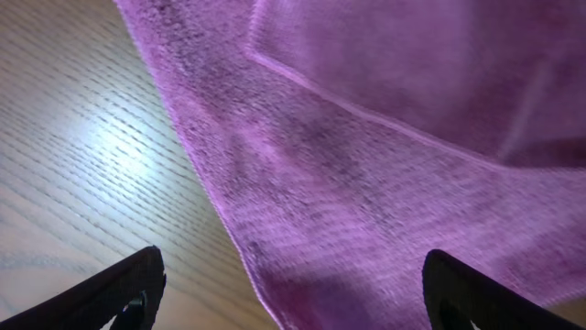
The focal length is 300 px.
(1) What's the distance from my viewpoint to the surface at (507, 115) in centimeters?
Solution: About 15.8 centimetres.
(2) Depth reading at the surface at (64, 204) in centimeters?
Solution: About 16.4 centimetres.
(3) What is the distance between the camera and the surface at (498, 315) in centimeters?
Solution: About 6.3 centimetres.
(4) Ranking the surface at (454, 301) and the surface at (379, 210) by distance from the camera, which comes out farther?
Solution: The surface at (379, 210).
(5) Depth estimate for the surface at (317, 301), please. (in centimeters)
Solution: About 19.2 centimetres.
